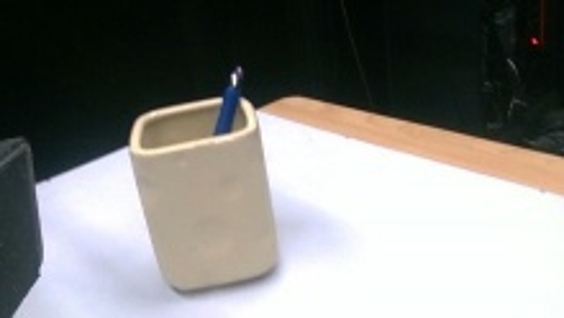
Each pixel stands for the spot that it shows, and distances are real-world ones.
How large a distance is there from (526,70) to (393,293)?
187.1 centimetres

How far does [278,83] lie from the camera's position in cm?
164.6

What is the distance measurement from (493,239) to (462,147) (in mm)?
184

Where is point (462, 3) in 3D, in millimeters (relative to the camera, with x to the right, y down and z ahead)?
(500, -431, 1548)

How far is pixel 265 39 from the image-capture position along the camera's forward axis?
5.198ft

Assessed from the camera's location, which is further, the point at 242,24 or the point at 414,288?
the point at 242,24

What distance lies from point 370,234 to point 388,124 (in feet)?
0.816

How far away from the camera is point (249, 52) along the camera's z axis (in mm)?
1554

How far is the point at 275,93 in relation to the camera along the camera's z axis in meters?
1.642

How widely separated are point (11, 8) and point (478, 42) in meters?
1.220

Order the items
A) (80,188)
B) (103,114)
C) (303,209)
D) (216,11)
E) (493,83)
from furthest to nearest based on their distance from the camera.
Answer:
(493,83) > (216,11) > (103,114) > (80,188) > (303,209)

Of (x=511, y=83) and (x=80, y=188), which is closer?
(x=80, y=188)

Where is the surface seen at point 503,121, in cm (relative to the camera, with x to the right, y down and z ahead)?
(71.9, -12.4, 185.2)

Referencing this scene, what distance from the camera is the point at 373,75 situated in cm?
163.0

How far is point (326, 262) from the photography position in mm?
394

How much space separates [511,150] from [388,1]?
107.4 cm

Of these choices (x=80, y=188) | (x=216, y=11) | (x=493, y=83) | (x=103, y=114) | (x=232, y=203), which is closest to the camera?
(x=232, y=203)

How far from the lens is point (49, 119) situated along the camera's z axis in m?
1.204

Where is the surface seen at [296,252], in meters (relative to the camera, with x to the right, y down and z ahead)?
(0.010, 0.067, 0.411)

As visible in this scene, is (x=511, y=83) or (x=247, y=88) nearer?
(x=247, y=88)

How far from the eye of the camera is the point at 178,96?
1.421 metres

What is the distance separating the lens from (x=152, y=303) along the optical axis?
0.373 meters

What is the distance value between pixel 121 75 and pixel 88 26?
5.47 inches
